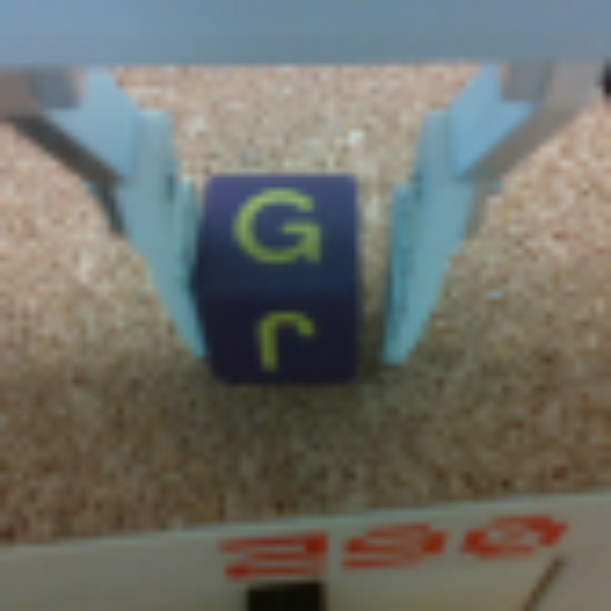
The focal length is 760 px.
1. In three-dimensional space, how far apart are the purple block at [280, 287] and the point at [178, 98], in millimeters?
105
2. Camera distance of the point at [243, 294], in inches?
6.8
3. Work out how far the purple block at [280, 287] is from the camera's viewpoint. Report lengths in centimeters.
17.2
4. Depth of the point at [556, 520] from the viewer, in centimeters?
18.0
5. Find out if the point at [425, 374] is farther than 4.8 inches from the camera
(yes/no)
yes
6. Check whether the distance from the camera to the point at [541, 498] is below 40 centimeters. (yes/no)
yes
